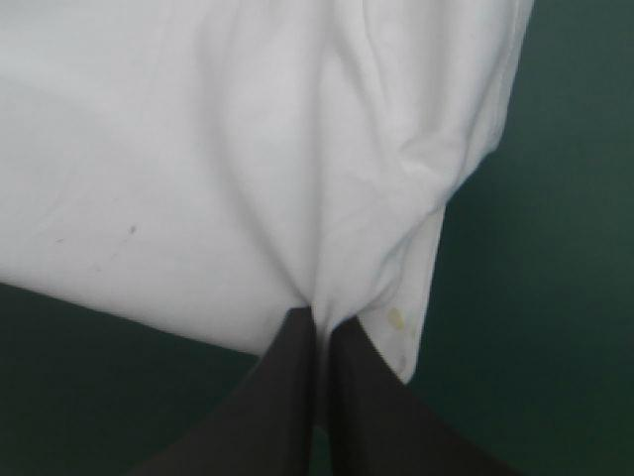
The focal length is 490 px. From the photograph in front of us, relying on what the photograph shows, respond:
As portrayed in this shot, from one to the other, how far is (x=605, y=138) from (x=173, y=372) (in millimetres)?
222

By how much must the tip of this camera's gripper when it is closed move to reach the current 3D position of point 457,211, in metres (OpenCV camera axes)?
(0.061, -0.034, 0.094)

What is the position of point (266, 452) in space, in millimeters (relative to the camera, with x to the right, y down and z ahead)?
(-6, 31, 64)

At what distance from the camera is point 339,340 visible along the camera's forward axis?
0.328 feet

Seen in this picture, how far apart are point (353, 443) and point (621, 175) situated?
0.184 m

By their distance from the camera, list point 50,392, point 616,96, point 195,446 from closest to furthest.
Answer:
point 195,446
point 616,96
point 50,392

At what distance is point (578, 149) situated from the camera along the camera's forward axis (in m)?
0.201

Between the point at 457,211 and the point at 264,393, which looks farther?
the point at 457,211

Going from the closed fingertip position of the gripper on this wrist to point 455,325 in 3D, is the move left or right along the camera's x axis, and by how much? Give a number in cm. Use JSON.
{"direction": "right", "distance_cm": 6.3}

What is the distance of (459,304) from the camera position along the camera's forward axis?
0.223 meters

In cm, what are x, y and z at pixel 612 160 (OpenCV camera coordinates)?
(12.0, -2.2, 19.9)

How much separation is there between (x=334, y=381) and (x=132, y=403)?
0.642ft

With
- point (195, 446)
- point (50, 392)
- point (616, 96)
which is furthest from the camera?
point (50, 392)

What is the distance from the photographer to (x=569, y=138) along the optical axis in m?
0.201

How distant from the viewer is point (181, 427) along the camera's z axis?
0.248 metres

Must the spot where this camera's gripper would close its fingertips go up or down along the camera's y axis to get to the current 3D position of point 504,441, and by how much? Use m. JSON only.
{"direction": "down", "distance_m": 0.073}

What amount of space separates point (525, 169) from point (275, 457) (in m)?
0.179

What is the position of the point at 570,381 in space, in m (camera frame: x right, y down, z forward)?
(0.112, 0.073, 0.218)

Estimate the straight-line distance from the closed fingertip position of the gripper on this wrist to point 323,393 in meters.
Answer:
0.015

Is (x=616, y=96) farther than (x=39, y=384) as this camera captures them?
No

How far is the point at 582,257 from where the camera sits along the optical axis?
208 millimetres

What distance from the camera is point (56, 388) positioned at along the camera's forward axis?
259 mm

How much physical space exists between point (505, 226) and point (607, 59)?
0.249ft

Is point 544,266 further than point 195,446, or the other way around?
point 544,266

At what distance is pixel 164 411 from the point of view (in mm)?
251

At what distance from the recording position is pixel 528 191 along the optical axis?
20.8cm

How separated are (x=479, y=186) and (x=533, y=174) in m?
0.022
